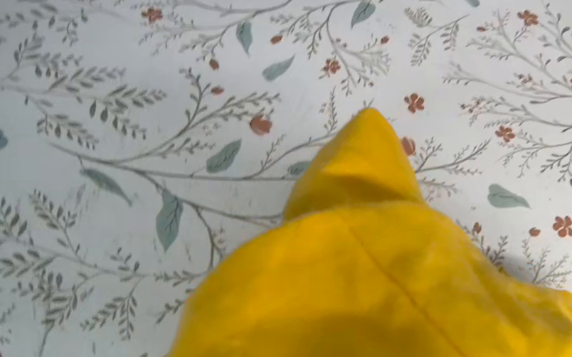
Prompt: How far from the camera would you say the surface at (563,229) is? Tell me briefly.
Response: Close to 30.5 cm.

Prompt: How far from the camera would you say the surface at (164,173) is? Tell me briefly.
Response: Close to 34.8 cm.

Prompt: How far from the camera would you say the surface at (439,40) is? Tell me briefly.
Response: Close to 39.4 cm.

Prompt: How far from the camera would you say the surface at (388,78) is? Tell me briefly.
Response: Close to 37.7 cm.

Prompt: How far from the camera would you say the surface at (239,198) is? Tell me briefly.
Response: Close to 33.6 cm.

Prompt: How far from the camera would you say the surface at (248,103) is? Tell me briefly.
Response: Close to 37.2 cm.

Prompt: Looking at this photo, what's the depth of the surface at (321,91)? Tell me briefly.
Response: The camera is 37.4 cm from the surface at (321,91).

